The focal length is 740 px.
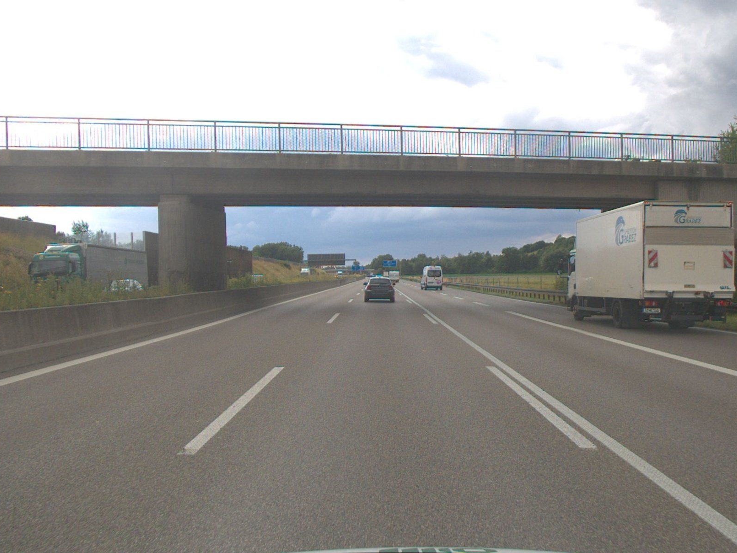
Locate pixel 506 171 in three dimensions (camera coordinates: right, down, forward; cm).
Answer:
(590, -426, 3143)

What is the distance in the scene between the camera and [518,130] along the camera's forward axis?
31.7 m

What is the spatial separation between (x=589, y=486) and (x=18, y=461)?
4603mm

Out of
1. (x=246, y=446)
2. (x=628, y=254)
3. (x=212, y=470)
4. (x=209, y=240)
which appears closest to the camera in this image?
(x=212, y=470)

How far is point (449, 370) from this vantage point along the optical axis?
467 inches

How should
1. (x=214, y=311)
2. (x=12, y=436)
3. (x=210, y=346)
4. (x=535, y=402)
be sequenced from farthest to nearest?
1. (x=214, y=311)
2. (x=210, y=346)
3. (x=535, y=402)
4. (x=12, y=436)

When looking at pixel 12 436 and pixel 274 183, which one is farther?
pixel 274 183

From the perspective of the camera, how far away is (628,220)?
21.0 metres

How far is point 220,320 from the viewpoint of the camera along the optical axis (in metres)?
25.8

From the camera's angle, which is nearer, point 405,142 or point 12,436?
point 12,436

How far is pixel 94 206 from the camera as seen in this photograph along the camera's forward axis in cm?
3637

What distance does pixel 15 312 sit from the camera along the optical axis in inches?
510

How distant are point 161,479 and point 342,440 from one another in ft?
5.95

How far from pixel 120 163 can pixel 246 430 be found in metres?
23.4

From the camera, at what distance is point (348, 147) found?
30398 mm

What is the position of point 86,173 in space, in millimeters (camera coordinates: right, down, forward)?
(-10951, -3829, 29349)

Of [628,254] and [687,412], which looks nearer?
[687,412]

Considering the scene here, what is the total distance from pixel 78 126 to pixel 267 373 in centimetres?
2056

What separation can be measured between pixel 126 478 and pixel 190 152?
24.7m

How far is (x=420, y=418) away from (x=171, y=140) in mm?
23727

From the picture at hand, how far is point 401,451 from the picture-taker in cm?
645

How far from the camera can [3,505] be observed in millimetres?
5091

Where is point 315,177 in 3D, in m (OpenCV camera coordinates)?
(-2.19, -3.96, 31.18)
